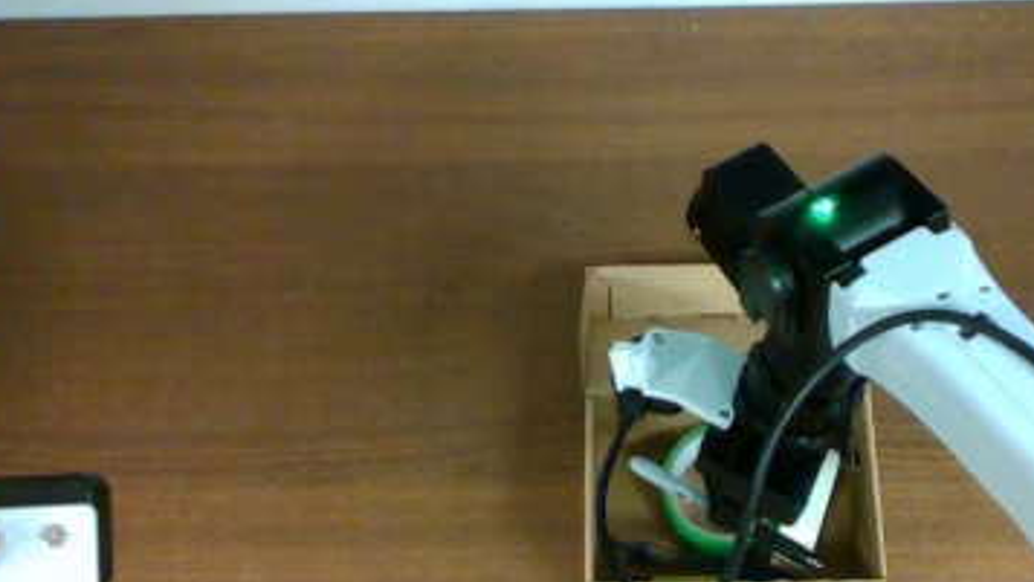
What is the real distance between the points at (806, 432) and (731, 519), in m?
0.118
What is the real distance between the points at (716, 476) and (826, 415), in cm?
6.8
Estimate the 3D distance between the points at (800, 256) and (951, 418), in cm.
9.7
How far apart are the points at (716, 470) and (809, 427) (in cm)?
5.4
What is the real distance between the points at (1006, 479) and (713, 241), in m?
0.233
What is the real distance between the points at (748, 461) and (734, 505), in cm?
9.4
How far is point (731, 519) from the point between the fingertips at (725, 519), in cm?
1.3
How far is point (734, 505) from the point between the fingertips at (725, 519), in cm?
1.4
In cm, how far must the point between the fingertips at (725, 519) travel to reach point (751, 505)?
3.3
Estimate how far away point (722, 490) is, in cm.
77.8
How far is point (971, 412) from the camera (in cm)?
52.4
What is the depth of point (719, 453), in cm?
71.0
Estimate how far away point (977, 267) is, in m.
0.556
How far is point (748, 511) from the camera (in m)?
0.779
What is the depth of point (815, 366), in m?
0.659
